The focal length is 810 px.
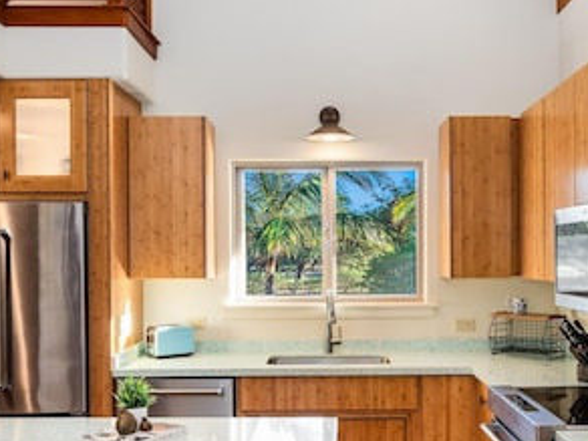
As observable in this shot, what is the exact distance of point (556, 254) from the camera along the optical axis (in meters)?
3.26

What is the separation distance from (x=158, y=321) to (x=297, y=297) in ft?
2.70

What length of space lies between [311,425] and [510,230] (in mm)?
2010

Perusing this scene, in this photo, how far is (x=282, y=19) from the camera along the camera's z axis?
4.75 meters

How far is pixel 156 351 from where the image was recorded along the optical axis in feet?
14.3

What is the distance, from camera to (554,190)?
3537 millimetres

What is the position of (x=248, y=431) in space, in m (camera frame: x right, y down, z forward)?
(-0.15, 0.68, 2.60)

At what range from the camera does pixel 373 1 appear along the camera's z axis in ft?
15.5

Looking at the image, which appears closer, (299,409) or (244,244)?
(299,409)

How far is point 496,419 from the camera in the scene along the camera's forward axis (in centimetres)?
327

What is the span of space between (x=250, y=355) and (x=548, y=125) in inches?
81.3

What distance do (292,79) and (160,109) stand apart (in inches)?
31.1

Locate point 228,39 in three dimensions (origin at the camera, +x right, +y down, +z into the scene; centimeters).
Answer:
(-38, -105, 476)

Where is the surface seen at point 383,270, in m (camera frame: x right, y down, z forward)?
(0.53, 0.30, 4.78)

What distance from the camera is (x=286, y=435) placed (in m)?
2.52

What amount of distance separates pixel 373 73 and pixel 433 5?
0.53 m

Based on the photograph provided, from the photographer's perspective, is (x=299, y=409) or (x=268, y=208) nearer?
(x=299, y=409)

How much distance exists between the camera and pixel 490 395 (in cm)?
337

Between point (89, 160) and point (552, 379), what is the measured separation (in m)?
2.46

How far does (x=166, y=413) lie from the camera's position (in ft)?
13.4
